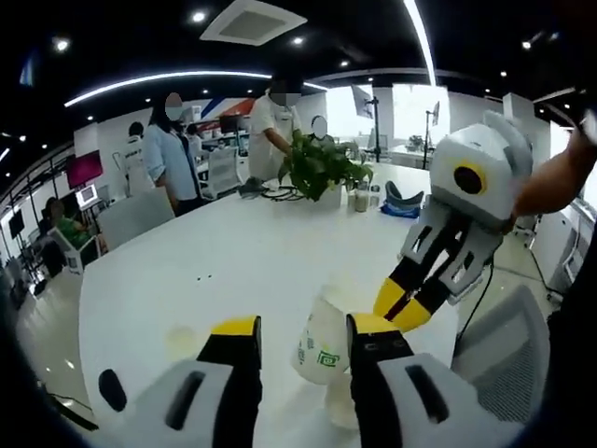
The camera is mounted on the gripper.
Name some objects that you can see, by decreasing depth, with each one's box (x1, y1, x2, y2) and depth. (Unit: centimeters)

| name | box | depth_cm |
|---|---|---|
| computer monitor | [219, 115, 247, 134] | 354.0 |
| green potted plant | [406, 135, 424, 152] | 341.9 |
| gray mesh chair | [200, 147, 241, 201] | 223.0 |
| computer monitor | [351, 85, 374, 119] | 178.1 |
| black cable | [261, 186, 304, 202] | 106.1 |
| blue object | [380, 201, 421, 218] | 77.0 |
| green potted plant | [278, 135, 373, 202] | 70.9 |

